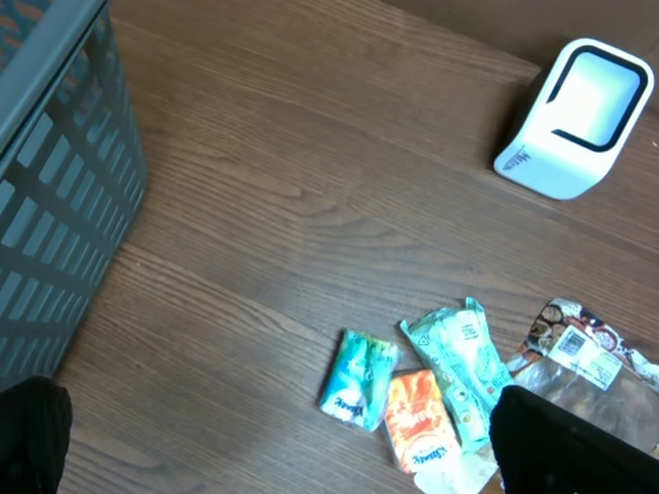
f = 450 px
Prompt: Of the orange packet and the white barcode scanner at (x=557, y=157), which do my fingertips lie closer to?
Response: The orange packet.

